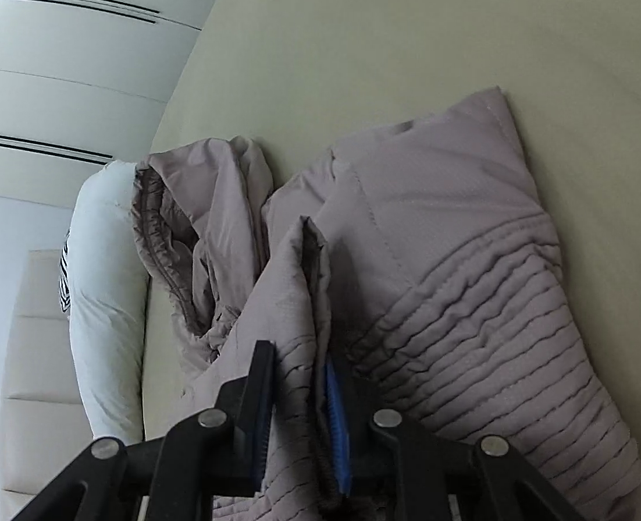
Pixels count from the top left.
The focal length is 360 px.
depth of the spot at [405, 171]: 0.143 metres.
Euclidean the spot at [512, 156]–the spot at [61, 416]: 1.690 metres.
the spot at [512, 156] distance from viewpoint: 0.123 metres.
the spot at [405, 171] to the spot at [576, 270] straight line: 0.080 metres.
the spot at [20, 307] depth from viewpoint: 1.331 metres.
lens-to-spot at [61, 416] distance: 1.120 metres.
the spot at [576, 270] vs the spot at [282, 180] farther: The spot at [282, 180].
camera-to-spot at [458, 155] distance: 0.136 metres.
